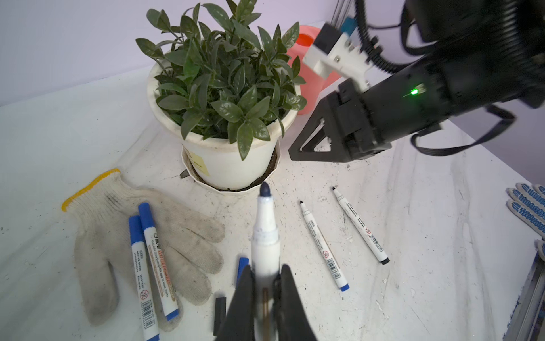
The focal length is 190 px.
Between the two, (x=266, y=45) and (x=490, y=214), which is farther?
(x=490, y=214)

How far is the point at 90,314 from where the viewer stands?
213 mm

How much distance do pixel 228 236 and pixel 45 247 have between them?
0.739ft

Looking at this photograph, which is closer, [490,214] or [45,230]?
[45,230]

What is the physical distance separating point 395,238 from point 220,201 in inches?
11.17

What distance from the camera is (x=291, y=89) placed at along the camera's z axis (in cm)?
20.0

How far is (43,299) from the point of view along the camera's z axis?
216mm

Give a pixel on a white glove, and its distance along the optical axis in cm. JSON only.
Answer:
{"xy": [125, 202], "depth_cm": 26.8}

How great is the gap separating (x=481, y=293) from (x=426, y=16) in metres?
0.371

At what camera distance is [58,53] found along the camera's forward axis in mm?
320

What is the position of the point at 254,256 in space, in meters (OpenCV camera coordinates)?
(-0.006, 0.035, 0.082)

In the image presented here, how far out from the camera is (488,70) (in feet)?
0.440

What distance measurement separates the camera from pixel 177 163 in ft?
1.039

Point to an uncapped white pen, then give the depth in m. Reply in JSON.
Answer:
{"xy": [264, 233], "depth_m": 0.080}

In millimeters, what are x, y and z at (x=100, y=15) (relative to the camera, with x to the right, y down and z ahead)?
(-278, -238, 318)

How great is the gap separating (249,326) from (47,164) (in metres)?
0.397

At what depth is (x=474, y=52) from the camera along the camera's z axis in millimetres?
138

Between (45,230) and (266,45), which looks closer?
(266,45)

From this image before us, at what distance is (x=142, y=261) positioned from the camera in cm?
23.2
